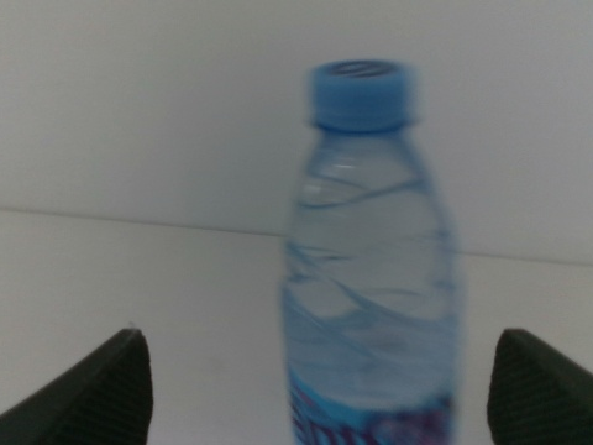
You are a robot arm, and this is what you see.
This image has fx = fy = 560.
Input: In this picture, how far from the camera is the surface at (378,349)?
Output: 18.2 cm
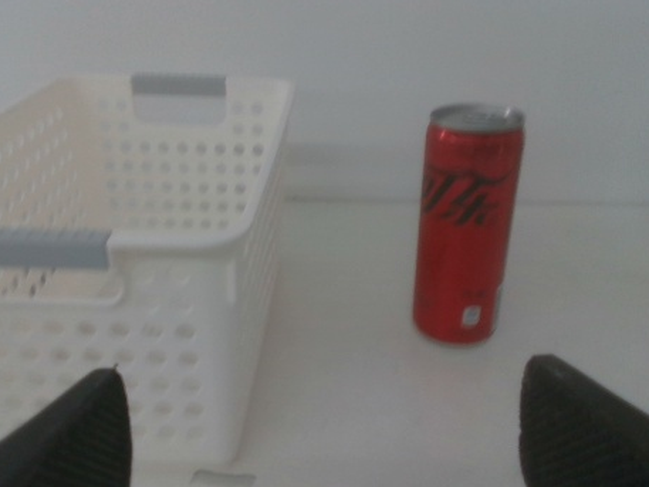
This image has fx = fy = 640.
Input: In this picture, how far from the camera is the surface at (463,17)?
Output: 56.3 cm
